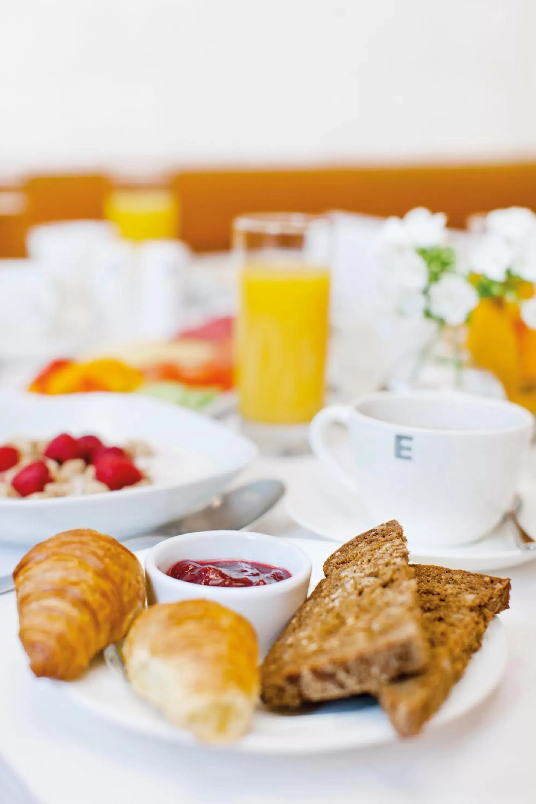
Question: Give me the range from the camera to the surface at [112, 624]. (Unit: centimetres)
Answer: 47.3 centimetres

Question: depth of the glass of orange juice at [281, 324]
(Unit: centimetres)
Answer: 85.0 centimetres

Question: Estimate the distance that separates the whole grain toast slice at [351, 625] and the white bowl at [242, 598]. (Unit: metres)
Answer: 0.044 metres

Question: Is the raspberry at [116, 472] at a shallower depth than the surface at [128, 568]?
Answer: no

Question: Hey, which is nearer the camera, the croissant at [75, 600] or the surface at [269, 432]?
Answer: the croissant at [75, 600]

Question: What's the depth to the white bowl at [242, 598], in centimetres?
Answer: 47.9 centimetres

